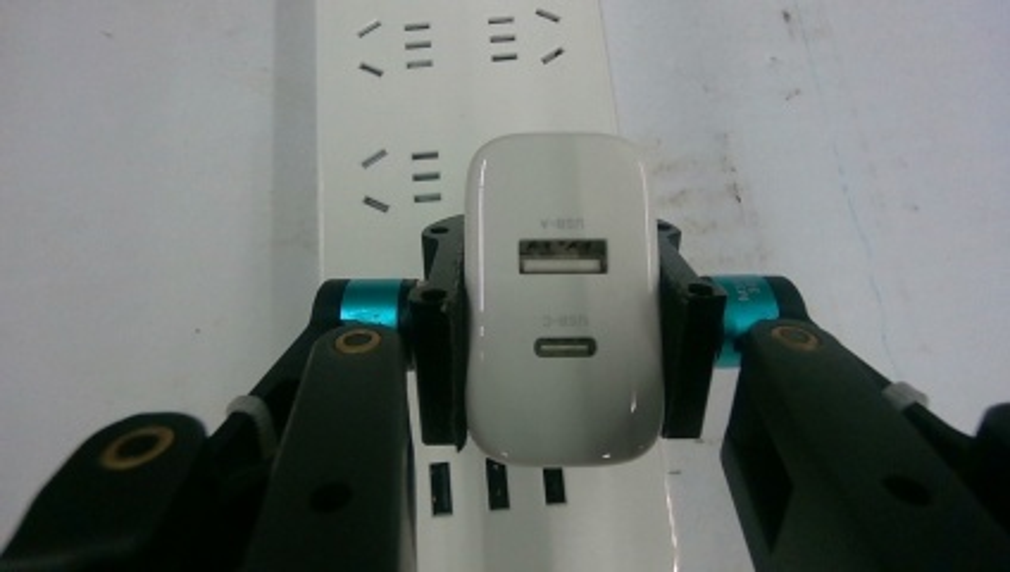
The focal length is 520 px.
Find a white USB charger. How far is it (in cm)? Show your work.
Position in the image: (563, 322)
Edges: (561, 133), (566, 465)
Size in pixels = √((566 - 561)² + (465 - 133)²) = 332 px
Physical size ≈ 6.0 cm
Distance = focal length · physical size / size in pixels = 520 · 6.0 / 332 = 9.4 cm
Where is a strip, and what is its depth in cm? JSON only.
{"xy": [465, 96], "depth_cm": 15.0}
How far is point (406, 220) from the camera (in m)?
0.142
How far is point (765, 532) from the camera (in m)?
0.069
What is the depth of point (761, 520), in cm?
7.1
